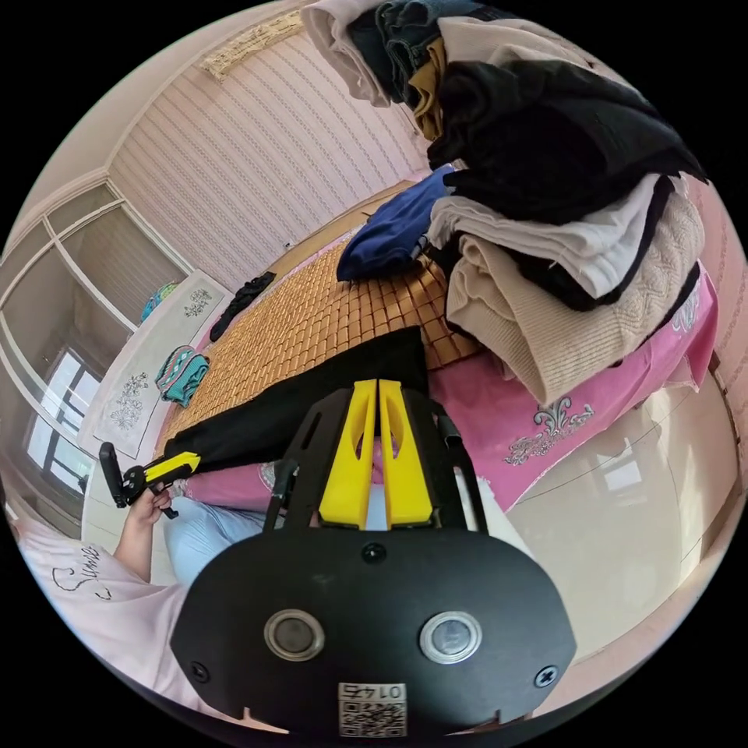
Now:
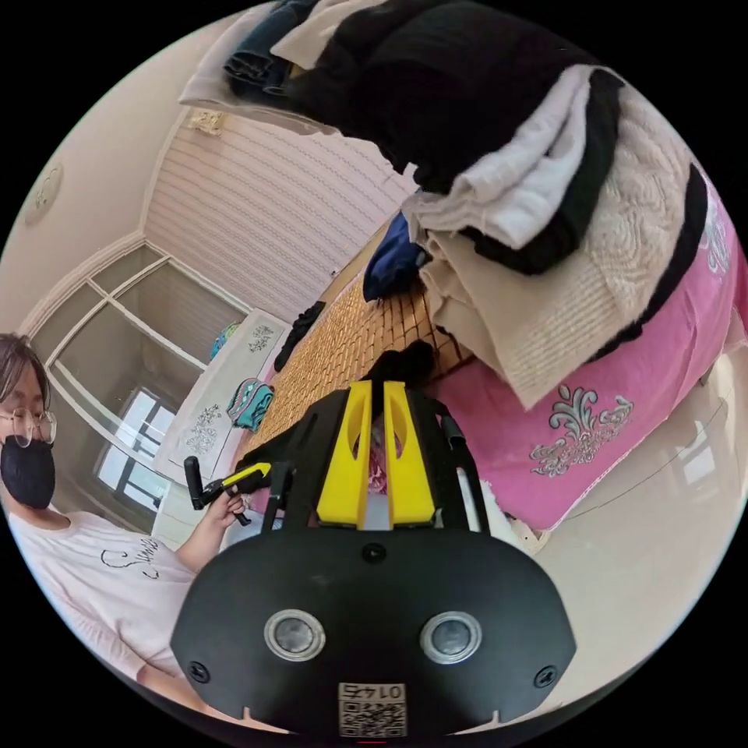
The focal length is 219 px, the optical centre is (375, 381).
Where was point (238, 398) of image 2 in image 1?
[169, 367]
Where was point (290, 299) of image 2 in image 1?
[236, 265]
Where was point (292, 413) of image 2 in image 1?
[236, 389]
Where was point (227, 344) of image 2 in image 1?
[162, 305]
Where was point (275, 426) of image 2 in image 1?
[213, 402]
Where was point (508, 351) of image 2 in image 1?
[546, 360]
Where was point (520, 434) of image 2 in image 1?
[510, 428]
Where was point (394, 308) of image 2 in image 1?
[373, 293]
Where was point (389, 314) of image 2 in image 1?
[366, 298]
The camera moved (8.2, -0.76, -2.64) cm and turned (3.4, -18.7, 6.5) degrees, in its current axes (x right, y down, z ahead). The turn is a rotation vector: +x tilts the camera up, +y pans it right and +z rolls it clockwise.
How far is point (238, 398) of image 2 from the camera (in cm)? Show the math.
Same point in image 1: (169, 367)
Lens distortion: too large to triangulate
Depth ≈ 123.0 cm
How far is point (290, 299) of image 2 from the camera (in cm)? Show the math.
Same point in image 1: (236, 265)
Lens distortion: too large to triangulate
Depth ≈ 239.5 cm
